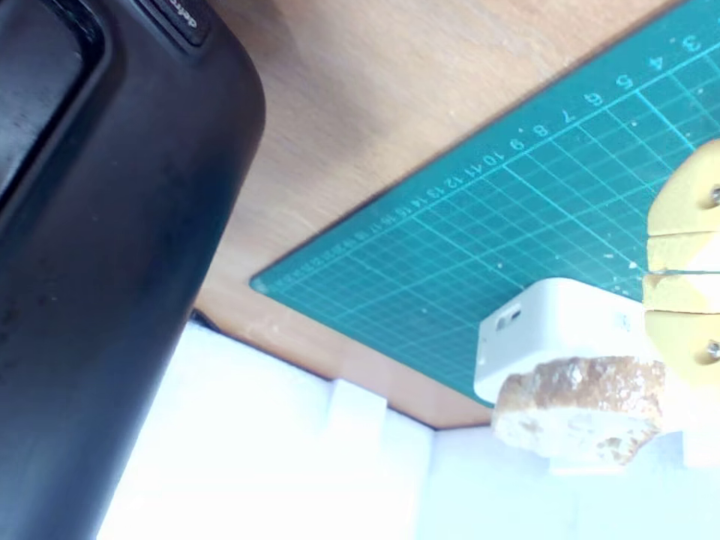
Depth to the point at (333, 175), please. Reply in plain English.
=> Looks like 344 millimeters.
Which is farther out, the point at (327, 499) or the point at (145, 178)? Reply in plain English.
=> The point at (327, 499) sits farther back.
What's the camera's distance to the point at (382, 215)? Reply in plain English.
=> I'd estimate 362 millimeters.
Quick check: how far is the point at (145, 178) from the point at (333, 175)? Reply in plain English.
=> It comes to 169 millimeters.
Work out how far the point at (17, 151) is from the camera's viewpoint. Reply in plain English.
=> It's 152 millimeters away.
